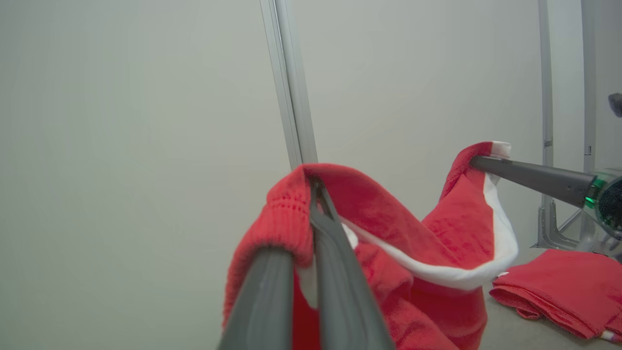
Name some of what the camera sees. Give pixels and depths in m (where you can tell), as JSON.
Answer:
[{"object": "garment", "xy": [427, 243]}, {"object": "metal post", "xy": [291, 97], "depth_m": 0.516}]

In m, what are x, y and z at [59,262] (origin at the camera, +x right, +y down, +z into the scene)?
(-0.429, 0.161, 0.384)

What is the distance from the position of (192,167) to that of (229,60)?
8.58 inches

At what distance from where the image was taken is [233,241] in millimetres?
494

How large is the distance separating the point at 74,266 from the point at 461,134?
3.195ft

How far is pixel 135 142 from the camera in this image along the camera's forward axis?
409 mm

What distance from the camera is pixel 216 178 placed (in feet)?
1.54

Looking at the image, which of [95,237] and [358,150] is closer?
[95,237]

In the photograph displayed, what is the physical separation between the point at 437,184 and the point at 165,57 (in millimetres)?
738

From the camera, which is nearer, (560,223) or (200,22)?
(200,22)

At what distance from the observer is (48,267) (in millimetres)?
378

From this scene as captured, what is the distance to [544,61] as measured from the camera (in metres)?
0.81

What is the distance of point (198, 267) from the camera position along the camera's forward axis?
0.47m

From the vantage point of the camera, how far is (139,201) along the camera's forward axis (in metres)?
0.42

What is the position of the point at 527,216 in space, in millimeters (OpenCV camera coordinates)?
(830, 182, 878)

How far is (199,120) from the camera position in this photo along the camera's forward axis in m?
0.45

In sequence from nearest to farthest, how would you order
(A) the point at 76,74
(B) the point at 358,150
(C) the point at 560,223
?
(A) the point at 76,74 < (B) the point at 358,150 < (C) the point at 560,223

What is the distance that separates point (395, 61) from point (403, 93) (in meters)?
0.08
